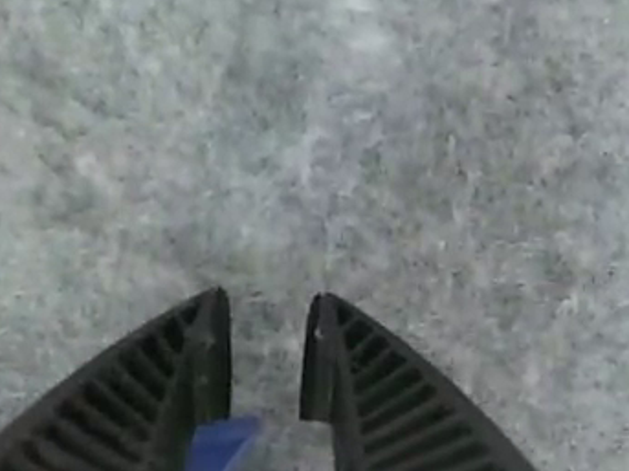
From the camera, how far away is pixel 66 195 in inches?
5.12

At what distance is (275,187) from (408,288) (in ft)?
0.097

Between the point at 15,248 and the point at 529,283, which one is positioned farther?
the point at 529,283

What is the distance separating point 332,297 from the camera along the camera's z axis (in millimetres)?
127

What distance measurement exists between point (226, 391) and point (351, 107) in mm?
53

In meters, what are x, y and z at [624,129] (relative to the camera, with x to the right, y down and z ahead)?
(0.058, -0.020, 0.156)

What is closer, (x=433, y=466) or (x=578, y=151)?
(x=433, y=466)

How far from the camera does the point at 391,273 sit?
14.5cm

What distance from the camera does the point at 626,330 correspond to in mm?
157

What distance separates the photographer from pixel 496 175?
0.149m

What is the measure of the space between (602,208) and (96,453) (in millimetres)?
104

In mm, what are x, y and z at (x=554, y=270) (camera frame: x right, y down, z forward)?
(44, 6, 153)

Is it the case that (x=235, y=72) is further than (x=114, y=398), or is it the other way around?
(x=235, y=72)

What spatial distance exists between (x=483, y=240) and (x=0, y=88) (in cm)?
8.6

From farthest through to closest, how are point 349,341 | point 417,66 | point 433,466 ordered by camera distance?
point 417,66 → point 349,341 → point 433,466

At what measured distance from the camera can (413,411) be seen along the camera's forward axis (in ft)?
0.335

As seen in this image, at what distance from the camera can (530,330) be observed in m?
0.152

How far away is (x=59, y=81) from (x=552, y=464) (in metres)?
0.109

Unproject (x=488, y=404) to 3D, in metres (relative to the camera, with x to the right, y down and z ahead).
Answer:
(0.031, 0.030, 0.150)

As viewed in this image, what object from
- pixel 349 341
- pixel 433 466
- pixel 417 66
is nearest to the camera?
pixel 433 466

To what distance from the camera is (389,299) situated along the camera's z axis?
145 mm

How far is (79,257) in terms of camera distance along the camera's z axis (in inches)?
5.16

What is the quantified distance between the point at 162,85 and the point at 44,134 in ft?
0.066
